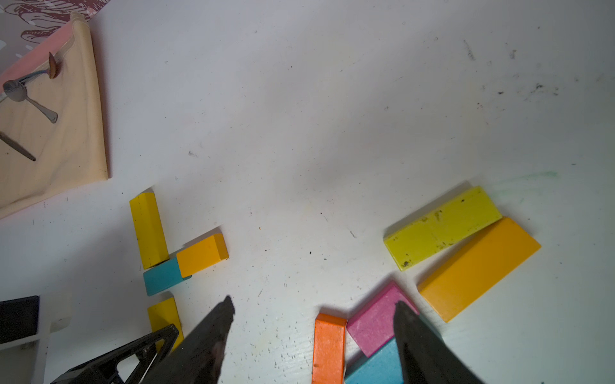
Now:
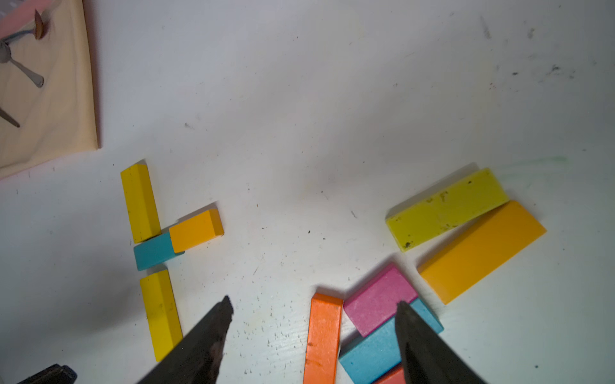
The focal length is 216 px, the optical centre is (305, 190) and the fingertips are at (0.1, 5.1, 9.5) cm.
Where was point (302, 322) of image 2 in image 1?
[307, 343]
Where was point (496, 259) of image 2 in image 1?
[493, 275]
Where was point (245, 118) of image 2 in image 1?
[245, 144]
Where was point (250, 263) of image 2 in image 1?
[255, 285]
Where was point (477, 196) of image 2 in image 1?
[470, 213]
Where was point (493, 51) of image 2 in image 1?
[478, 72]
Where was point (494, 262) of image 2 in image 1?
[492, 279]
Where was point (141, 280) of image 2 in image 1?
[149, 309]
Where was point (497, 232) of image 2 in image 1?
[493, 249]
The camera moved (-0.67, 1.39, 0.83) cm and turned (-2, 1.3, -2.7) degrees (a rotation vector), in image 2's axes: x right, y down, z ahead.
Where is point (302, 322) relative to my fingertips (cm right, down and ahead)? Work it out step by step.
In image 1: (307, 343)
Lens distortion: small, but non-square pixels can throw off triangulation
Depth by eye ≈ 21.8 cm
Right of the camera ≈ -0.4 cm
Down from the camera ≈ 12.5 cm
From the fingertips = (right, down, depth) - fingertips = (-0.4, 12.5, 21.8) - (0.1, 5.1, 9.5) = (-0.5, 7.4, 12.3) cm
If I closed now, would that point be between the fingertips? no
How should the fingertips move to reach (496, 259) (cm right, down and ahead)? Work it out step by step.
In image 1: (493, 275)
Lens distortion: small
With the camera's turn undone = (493, 275) rotated by (2, -1.3, 2.7) degrees = (478, 273)
Shift in x = 478 - 496 = -18 px
Pixels from centre = 478 - 305 = 173 px
Depth = (focal length · move right - pixels from centre · move ahead) / shift = (216 · (-0.67) - 173 · 0.83) / (-18) = (-144.72 - 143.59) / (-18) = -288.31 / (-18) = 16.0 cm
Right of the camera ≈ 14.1 cm
Down from the camera ≈ 4.8 cm
From the fingertips = (right, down, depth) - fingertips = (14.1, 4.8, 16.0) - (0.1, 5.1, 9.5) = (14.0, -0.3, 6.5) cm
If I closed now, would that point be between the fingertips? no
